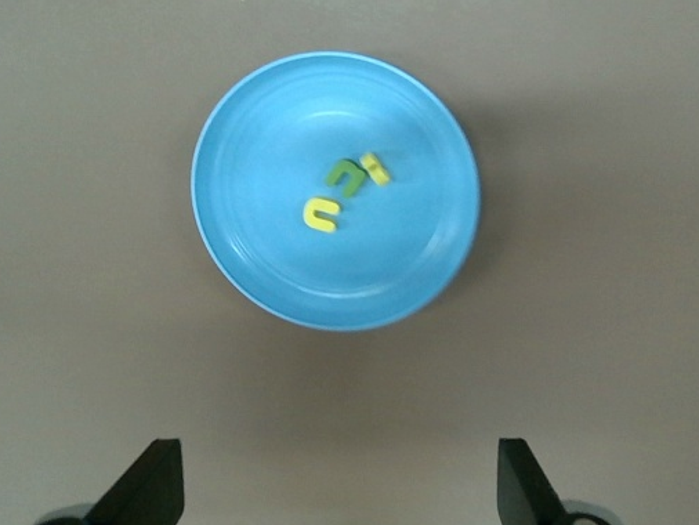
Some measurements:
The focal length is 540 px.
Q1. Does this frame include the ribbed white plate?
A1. no

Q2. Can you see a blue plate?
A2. yes

